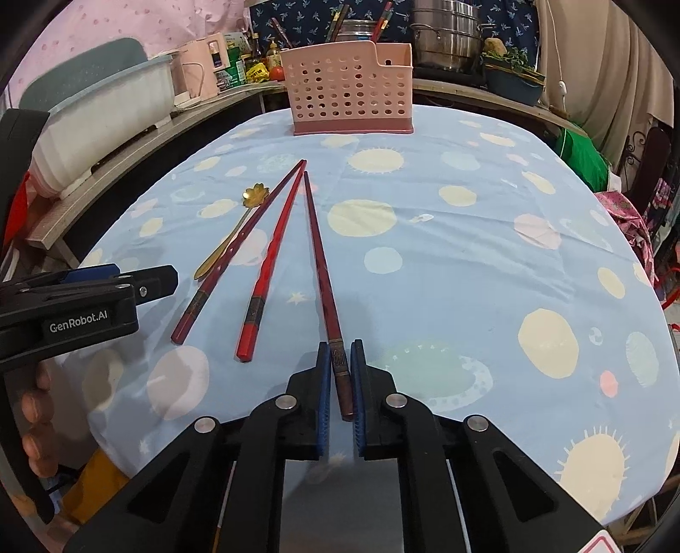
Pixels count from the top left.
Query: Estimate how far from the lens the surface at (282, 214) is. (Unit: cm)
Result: 20.7 cm
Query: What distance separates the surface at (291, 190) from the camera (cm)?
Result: 23.3 cm
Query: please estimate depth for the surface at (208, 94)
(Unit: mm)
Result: 609 mm
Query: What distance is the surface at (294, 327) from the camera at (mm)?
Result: 141 mm
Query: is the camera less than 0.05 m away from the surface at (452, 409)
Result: no
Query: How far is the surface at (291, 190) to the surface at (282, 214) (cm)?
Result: 4.0 cm
